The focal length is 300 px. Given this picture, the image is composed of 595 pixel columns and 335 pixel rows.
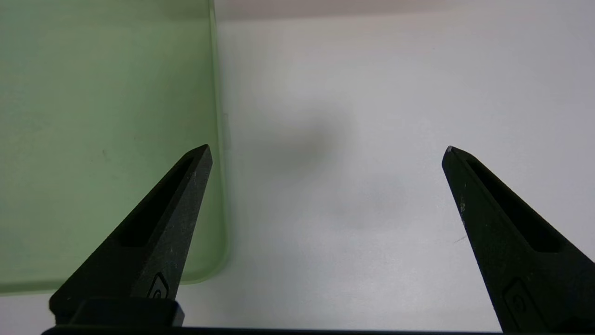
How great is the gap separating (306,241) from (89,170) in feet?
0.658

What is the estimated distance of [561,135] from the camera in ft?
0.834

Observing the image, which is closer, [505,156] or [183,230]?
[183,230]

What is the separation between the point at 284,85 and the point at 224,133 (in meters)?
0.067

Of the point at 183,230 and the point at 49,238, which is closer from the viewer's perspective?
the point at 183,230

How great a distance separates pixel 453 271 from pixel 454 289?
0.051 feet

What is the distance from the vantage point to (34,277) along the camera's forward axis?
0.261m

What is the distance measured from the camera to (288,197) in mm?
259

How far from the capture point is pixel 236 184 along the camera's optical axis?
26.1 cm

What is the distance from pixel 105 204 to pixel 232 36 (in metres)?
0.185

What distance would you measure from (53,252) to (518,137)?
1.360ft

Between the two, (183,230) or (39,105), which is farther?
(39,105)

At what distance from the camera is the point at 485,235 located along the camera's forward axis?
8.8 centimetres

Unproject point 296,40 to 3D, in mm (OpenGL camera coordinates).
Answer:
(-3, 114, -265)

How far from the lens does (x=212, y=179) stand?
0.856 feet

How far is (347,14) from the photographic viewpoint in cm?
26.5

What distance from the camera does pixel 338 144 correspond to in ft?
0.853

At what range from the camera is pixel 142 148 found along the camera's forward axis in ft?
0.864

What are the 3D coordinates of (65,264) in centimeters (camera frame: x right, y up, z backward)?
(-20.4, -8.3, -26.1)

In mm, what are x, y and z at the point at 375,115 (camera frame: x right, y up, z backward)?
(65, 47, -260)

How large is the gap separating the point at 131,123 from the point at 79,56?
0.079 metres
